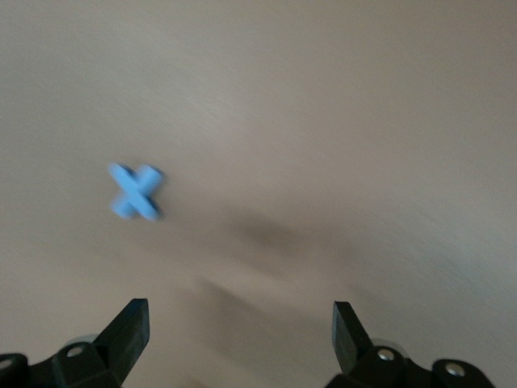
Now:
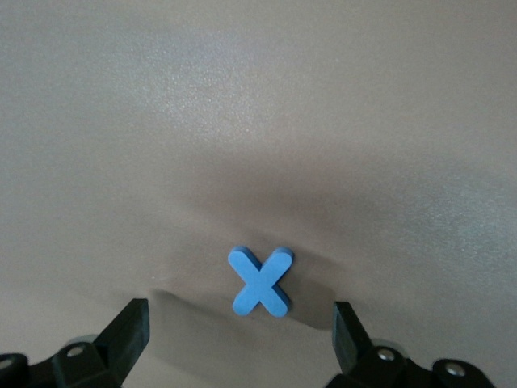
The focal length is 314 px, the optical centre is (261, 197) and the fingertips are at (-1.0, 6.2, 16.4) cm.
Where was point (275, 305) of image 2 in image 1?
[147, 211]
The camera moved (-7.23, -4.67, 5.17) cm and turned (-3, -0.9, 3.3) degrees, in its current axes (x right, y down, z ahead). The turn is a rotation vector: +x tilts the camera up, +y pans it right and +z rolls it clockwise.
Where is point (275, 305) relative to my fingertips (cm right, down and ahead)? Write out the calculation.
Same point in image 1: (147, 211)
Lens distortion: small
Corrected for the turn = (147, 211) rotated by (3, 0.9, -3.3) degrees = (153, 201)
Shift in x = 153 - 275 = -122 px
Pixels from centre = 153 - 261 = -108 px
Depth = (focal length × move right - pixels from centre × move ahead) / shift = (314 × (-7.23) - (-108) × 5.17) / (-122) = (-2270.22 - (-558.36)) / (-122) = -1711.86 / (-122) = 14.0 cm
Right of the camera = (x - centre x) × depth / focal length = (275 - 261) × 14.0 / 314 = 0.6 cm
Down from the camera = (y - centre y) × depth / focal length = (305 - 197) × 14.0 / 314 = 4.8 cm
Offset = (right, down, depth) - fingertips = (0.6, 4.8, 14.0) - (-1.0, 6.2, 16.4) = (1.6, -1.4, -2.4) cm
Between the fingers? maybe
